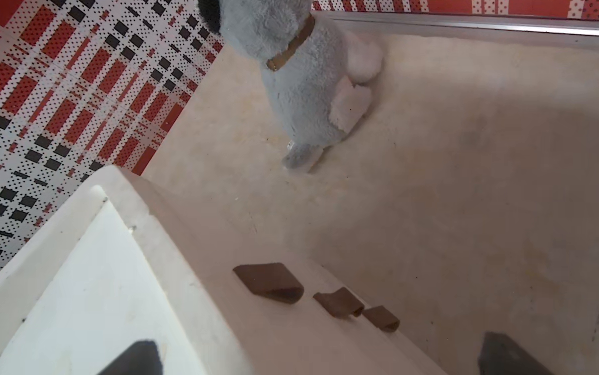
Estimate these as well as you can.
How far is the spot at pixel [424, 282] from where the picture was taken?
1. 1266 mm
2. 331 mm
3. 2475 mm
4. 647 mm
2
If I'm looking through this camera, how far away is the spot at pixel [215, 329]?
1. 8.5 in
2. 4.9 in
2
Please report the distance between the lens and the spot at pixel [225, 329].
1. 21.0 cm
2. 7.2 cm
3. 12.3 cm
3
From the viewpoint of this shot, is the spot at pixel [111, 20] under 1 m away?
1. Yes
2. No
1
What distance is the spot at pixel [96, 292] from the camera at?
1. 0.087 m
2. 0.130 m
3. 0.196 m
3
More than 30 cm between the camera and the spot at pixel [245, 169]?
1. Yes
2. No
1
